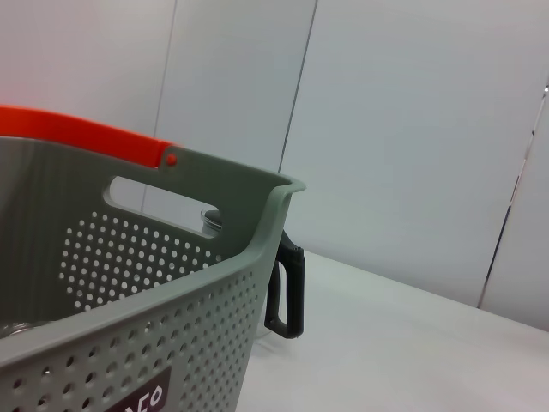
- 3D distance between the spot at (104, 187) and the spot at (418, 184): 0.572 metres
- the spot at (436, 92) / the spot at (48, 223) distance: 0.626 metres
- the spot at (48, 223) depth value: 0.440 metres
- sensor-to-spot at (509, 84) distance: 0.791 metres
